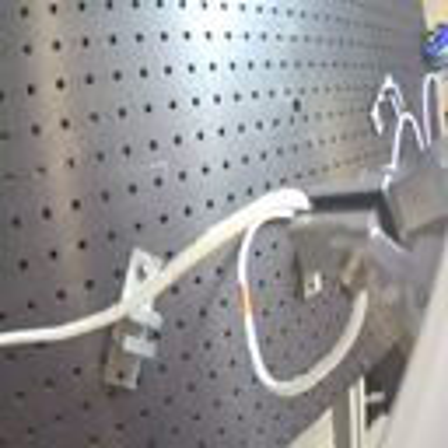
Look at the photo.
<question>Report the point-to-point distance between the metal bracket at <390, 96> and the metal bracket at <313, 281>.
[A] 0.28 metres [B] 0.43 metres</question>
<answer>A</answer>
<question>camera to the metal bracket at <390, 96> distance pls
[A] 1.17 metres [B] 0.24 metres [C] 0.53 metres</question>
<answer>C</answer>
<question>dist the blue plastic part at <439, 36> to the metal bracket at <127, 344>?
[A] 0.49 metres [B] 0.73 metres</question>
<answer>B</answer>
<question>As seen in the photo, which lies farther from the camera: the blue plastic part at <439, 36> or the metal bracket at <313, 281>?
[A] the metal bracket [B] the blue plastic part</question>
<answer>B</answer>
